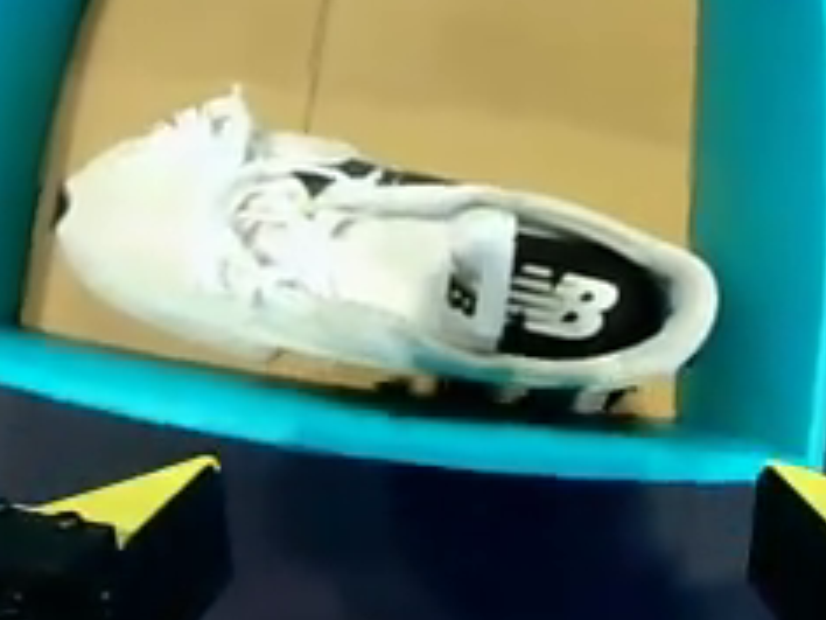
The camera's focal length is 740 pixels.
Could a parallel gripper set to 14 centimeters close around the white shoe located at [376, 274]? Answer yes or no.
yes

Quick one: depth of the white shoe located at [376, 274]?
26.3 centimeters

